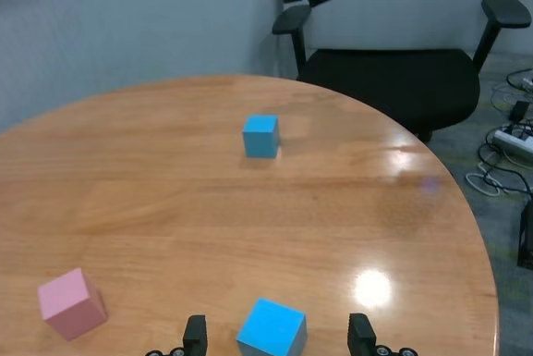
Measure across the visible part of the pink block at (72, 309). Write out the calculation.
Real span ≈ 4.1 cm
Endpoints: (57, 278), (84, 332)
Apparent span = √((84 − 57)² + (332 − 278)²) = 60 px
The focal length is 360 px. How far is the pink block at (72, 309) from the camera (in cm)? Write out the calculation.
Distance from the camera = focal length × real span ÷ apparent span = 360 × 4.1 ÷ 60 = 24.6 cm
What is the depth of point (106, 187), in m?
0.360
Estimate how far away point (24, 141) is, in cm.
44.9
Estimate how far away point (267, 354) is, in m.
0.188
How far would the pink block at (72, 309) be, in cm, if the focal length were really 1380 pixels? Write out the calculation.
Distance from the camera = focal length × real span ÷ apparent span = 1380 × 4.1 ÷ 60 = 94.3 cm
